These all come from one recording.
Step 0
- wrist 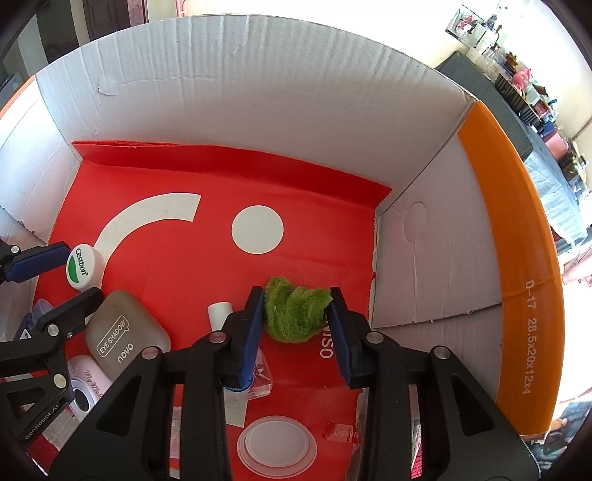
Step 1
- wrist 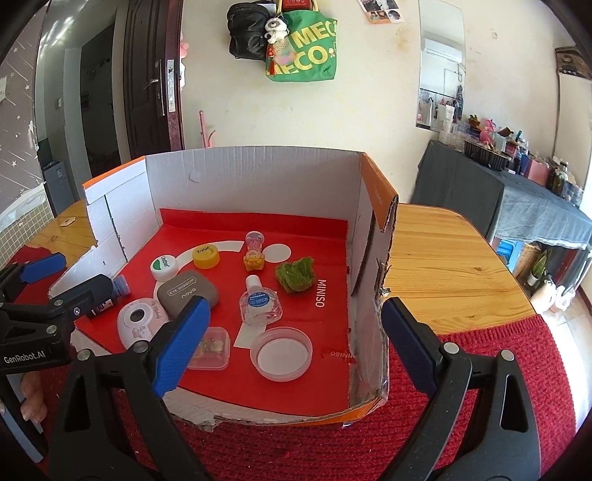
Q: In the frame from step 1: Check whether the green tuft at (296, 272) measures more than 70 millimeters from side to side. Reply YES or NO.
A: NO.
